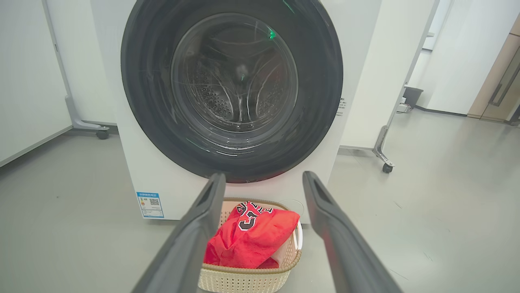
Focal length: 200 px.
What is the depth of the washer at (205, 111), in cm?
50.5
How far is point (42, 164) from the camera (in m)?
0.751
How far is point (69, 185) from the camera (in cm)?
67.5
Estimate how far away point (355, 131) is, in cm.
119.7
